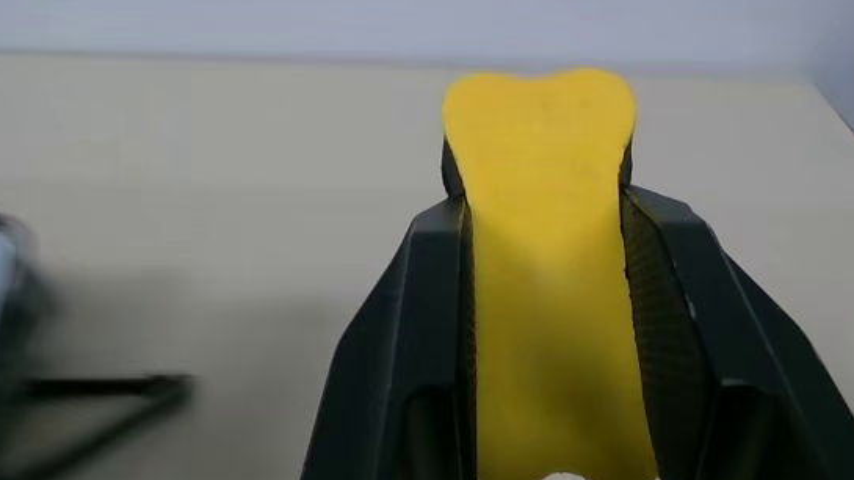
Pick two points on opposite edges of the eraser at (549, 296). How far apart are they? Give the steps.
Actual size: about 6.0 cm
Edge pixels: (537, 77), (560, 473)
Size in the image = sqrt((560 - 537)^2 + (473 - 77)^2) = 397 px
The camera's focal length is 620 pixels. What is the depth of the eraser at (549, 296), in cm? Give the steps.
Distance = focal length * actual size / size in the image = 620 * 6.0 / 397 = 9.4 cm
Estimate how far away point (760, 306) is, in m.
0.066
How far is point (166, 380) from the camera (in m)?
0.261
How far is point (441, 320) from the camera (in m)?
0.065
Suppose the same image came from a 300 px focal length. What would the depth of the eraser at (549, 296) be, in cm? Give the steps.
Distance = focal length * actual size / size in the image = 300 * 6.0 / 397 = 4.5 cm
